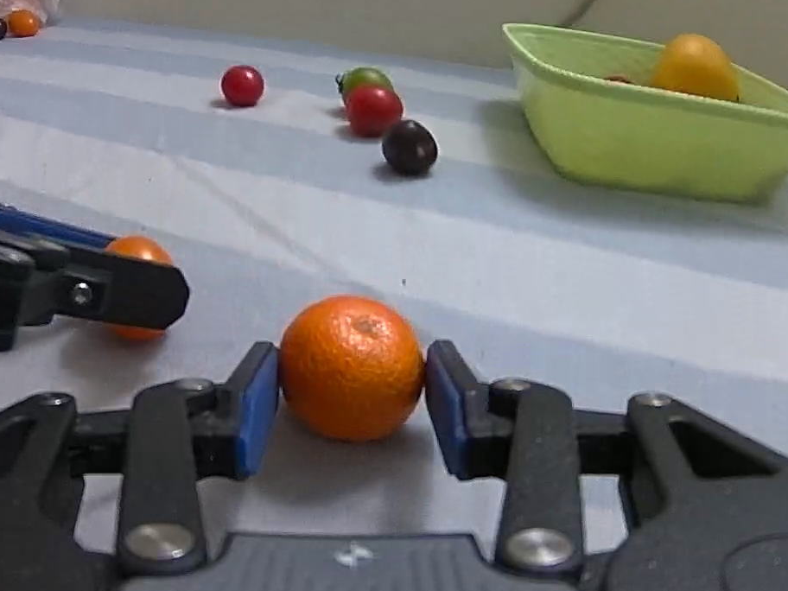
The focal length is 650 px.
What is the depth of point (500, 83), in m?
0.47
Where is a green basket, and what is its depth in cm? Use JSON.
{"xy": [666, 161], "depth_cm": 27.7}
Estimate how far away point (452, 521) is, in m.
0.14
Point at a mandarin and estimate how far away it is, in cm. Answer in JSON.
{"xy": [351, 368], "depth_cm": 13.3}
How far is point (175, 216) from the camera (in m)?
0.26
